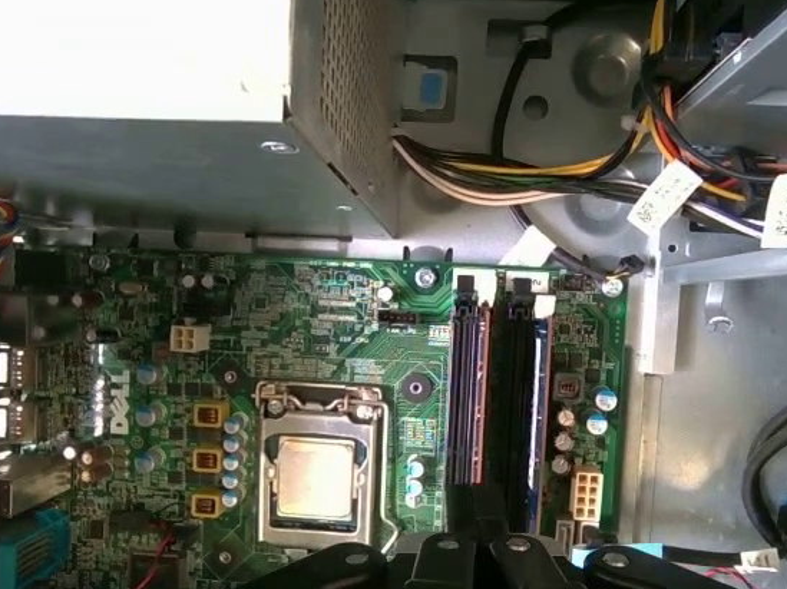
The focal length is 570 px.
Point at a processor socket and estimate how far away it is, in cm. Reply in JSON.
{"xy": [321, 432], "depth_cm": 22.1}
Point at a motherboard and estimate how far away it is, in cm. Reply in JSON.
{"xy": [274, 410], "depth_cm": 22.5}
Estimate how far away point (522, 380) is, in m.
0.206
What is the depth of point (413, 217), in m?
0.230
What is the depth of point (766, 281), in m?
0.232
